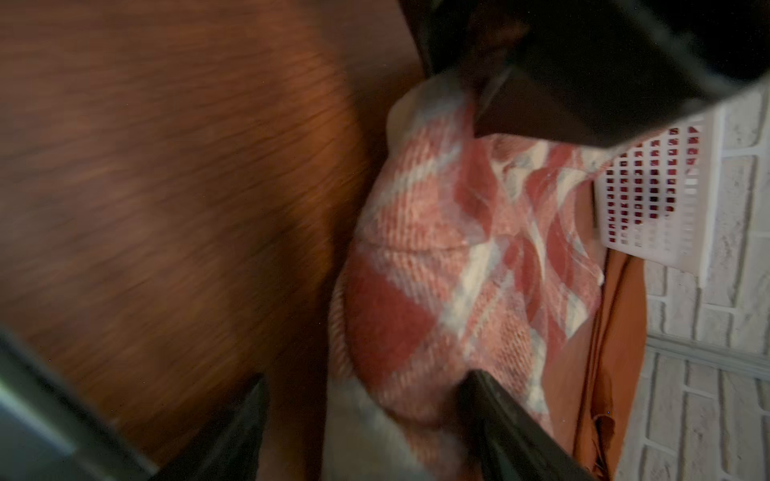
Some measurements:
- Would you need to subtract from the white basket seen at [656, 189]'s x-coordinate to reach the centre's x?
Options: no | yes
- yes
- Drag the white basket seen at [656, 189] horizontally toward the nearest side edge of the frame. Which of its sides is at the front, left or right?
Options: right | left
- right
